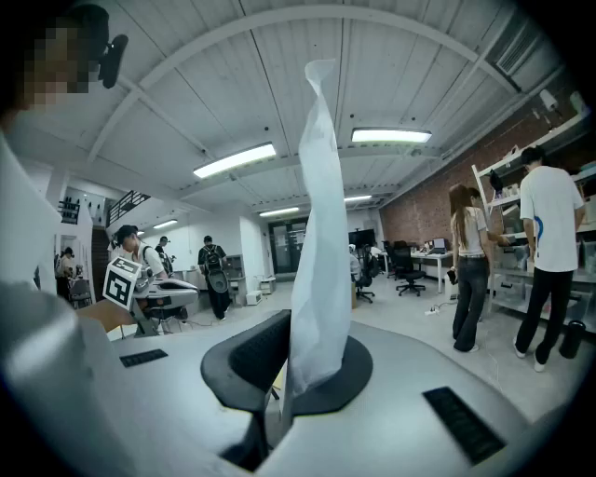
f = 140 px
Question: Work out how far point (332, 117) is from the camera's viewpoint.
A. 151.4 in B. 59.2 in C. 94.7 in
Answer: B

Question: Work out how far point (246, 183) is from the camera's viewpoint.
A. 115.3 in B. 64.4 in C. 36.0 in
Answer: A

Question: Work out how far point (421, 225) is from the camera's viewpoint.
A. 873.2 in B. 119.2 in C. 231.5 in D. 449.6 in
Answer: B

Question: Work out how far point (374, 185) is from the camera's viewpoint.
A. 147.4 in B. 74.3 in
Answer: A

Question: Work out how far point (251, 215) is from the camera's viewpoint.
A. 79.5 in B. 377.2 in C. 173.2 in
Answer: C

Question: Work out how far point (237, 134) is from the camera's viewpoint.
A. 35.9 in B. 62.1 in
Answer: B

